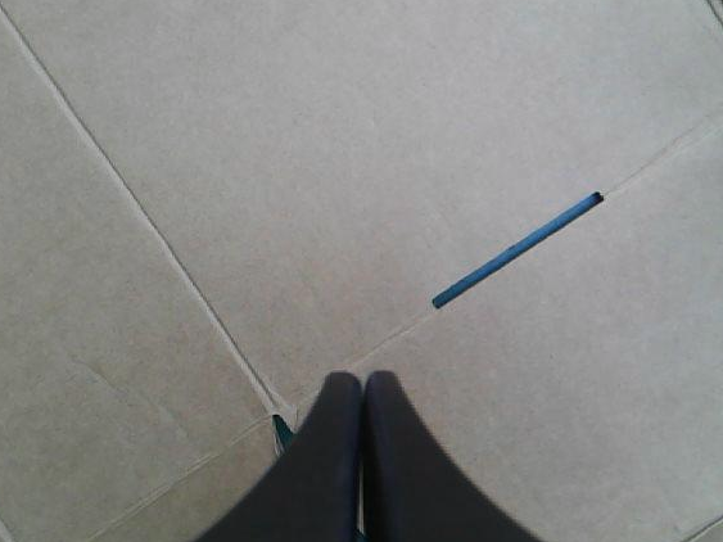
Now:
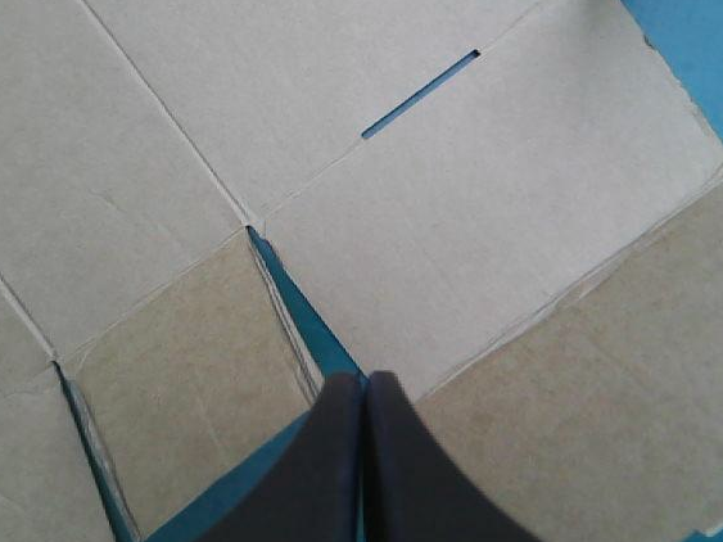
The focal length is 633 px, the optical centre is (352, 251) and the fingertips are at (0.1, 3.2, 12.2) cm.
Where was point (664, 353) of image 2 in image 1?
out of view
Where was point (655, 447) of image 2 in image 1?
out of view
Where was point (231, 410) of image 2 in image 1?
out of view
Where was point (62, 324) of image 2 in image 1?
[36, 527]
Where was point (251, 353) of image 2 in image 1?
out of view
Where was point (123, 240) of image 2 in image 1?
[115, 425]
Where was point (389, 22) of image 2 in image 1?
[477, 150]
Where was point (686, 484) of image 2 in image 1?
out of view
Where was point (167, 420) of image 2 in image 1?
out of view
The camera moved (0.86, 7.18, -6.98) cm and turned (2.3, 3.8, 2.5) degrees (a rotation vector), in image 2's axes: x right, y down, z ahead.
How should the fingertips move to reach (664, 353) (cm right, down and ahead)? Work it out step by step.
Same point in image 1: out of view, so can't triangulate
Depth by eye ≈ 25.1 cm
Right of the camera = (x − centre x) × depth ÷ focal length = (664 − 352) × 25.1 ÷ 633 = 12.4 cm
Down from the camera = (y − centre y) × depth ÷ focal length = (353 − 251) × 25.1 ÷ 633 = 4.0 cm
Offset = (right, down, depth) − fingertips = (12.4, 4.0, 25.1) − (0.1, 3.2, 12.2) = (12.3, 0.8, 12.9) cm
Between the fingers? no
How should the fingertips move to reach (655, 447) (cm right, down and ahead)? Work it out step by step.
Same point in image 1: out of view, so can't triangulate
Depth by eye ≈ 24.6 cm
Right of the camera = (x − centre x) × depth ÷ focal length = (655 − 352) × 24.6 ÷ 633 = 11.8 cm
Down from the camera = (y − centre y) × depth ÷ focal length = (447 − 251) × 24.6 ÷ 633 = 7.6 cm
Offset = (right, down, depth) − fingertips = (11.8, 7.6, 24.6) − (0.1, 3.2, 12.2) = (11.7, 4.4, 12.4) cm
Between the fingers? no
